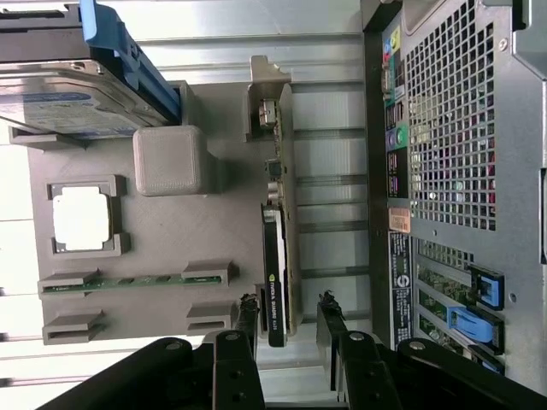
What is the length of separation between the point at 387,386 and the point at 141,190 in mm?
114

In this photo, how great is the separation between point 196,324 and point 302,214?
0.12 metres

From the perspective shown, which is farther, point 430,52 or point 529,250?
point 430,52

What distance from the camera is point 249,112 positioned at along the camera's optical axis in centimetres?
23.0

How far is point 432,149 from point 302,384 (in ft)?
0.74

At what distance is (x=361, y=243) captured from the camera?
292 mm

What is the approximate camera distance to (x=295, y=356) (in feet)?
0.97

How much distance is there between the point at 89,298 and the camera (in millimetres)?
278

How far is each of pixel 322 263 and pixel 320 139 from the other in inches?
4.20

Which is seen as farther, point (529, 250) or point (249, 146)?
point (249, 146)

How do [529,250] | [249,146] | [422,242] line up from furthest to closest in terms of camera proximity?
[249,146]
[422,242]
[529,250]

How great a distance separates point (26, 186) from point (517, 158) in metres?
0.34

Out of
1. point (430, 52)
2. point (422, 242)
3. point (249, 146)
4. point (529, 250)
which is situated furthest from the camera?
point (249, 146)

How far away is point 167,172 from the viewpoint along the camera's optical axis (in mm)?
139

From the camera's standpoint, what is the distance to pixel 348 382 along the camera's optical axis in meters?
0.08

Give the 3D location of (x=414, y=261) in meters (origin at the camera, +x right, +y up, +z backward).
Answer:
(0.114, -0.042, -0.269)

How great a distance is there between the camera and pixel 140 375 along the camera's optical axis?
0.278ft

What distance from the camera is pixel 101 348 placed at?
290 millimetres

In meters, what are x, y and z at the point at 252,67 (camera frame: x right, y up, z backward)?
(-0.009, 0.066, -0.157)

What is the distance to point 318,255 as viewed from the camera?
0.29 meters

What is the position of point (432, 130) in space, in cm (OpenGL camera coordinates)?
(9.5, 4.7, -20.0)

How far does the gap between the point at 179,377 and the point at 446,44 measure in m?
0.20

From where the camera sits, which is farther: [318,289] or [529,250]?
[318,289]
